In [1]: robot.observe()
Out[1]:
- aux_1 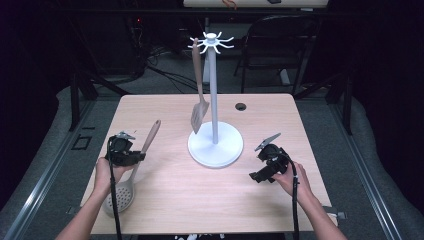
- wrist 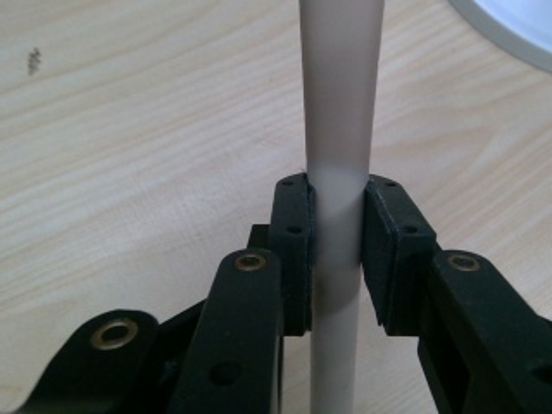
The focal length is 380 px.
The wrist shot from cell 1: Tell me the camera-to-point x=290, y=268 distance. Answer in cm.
8.0 cm

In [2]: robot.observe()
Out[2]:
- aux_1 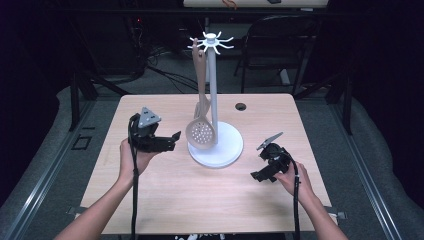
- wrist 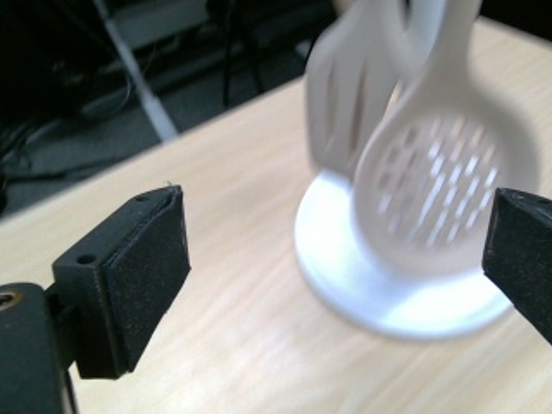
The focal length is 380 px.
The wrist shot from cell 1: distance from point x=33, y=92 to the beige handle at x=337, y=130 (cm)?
17.7 cm

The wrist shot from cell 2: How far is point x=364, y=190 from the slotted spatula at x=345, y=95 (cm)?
5.8 cm

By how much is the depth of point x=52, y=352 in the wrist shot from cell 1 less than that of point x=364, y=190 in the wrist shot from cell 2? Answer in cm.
6.6 cm

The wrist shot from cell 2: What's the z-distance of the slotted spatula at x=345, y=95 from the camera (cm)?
21.5 cm

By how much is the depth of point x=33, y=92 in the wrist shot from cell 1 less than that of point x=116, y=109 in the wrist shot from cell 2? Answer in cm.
155.1 cm

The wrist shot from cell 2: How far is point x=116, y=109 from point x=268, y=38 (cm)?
94.9 cm

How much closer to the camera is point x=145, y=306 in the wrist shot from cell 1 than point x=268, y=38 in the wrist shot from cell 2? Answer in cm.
93.3 cm

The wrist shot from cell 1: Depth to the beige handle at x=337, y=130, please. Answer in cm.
8.6 cm

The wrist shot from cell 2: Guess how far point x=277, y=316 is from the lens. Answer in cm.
31.2 cm

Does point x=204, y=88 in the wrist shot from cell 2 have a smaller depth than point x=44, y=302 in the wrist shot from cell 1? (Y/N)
N

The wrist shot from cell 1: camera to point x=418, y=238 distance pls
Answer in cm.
7.7 cm

